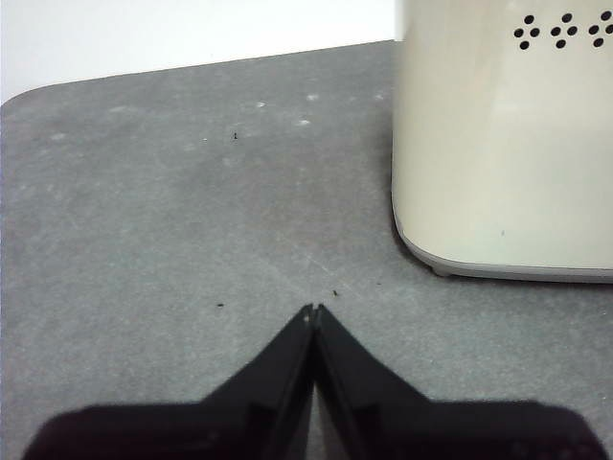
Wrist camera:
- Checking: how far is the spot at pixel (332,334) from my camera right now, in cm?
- 10.7 cm
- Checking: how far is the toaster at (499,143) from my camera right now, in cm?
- 19.6 cm
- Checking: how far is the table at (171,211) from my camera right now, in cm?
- 36.2 cm
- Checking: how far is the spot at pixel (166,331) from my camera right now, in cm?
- 26.1 cm
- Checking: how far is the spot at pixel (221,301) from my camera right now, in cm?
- 27.5 cm
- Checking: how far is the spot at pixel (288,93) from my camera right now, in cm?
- 54.8 cm
